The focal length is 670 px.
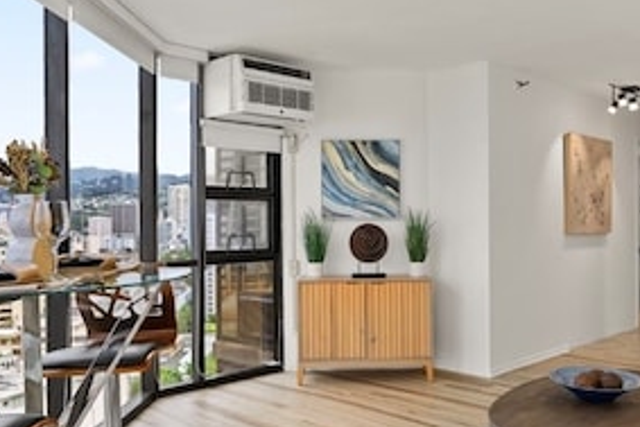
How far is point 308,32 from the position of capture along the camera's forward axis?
4.29 meters

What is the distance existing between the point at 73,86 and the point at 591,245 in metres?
4.63

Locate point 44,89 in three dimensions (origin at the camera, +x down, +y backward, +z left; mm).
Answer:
(-603, -3506, 1324)

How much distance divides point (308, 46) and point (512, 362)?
2827 millimetres

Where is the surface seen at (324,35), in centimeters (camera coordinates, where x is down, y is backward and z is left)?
(-113, -433, -5)

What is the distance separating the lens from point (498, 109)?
4.99 metres

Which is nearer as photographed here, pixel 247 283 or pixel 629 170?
pixel 247 283

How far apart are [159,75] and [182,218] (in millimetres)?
976

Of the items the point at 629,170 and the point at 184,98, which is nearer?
the point at 184,98

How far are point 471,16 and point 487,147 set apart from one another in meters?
1.29

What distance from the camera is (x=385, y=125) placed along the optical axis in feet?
17.4

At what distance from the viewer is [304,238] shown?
5.26 meters

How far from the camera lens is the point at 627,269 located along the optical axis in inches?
261

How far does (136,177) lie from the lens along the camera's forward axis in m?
4.47

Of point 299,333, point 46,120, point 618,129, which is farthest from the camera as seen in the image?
point 618,129

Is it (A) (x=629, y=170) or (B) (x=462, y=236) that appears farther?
(A) (x=629, y=170)

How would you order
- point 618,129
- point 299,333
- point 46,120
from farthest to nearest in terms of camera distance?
1. point 618,129
2. point 299,333
3. point 46,120

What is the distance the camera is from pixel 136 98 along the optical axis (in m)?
4.51

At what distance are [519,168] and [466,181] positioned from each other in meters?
0.51

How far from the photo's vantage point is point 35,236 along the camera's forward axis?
209cm

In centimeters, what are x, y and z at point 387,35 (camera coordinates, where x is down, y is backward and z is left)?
(-113, -428, -45)

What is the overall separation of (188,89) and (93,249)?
157 centimetres

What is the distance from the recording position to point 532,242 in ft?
17.4
